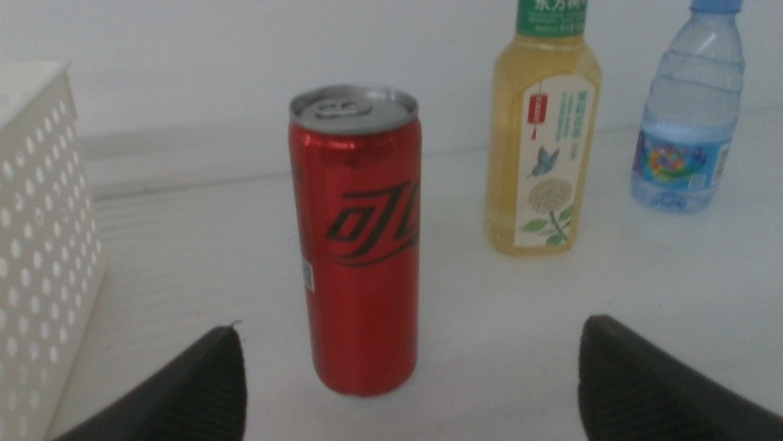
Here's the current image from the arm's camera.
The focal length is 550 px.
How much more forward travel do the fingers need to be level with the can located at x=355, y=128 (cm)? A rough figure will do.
11 cm.
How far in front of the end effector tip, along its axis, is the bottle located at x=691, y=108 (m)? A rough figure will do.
0.29 m.
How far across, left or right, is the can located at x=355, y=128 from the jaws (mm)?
Left: 17 mm.
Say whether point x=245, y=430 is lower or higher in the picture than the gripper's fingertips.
Lower.
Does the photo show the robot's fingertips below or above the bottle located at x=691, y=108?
Below.
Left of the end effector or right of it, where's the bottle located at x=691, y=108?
Right.
